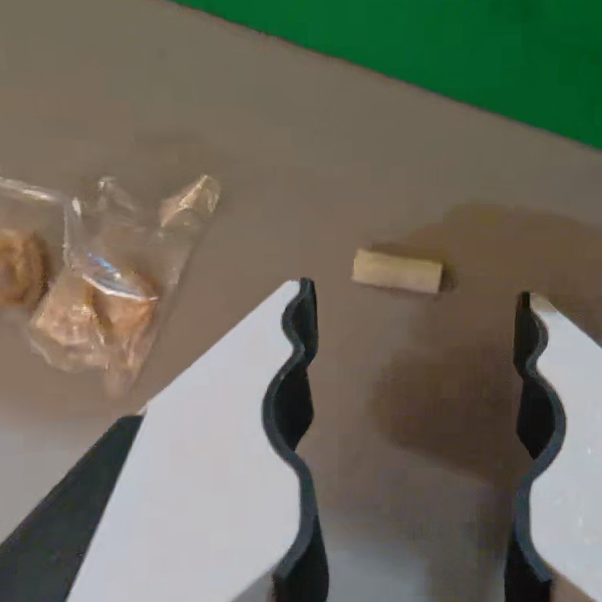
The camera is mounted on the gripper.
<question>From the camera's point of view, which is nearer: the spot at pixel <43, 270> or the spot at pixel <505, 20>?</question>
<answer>The spot at pixel <505, 20>.</answer>
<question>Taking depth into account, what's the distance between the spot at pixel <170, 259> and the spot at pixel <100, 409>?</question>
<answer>4.8 cm.</answer>
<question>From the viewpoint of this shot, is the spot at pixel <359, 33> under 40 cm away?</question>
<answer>Yes.</answer>
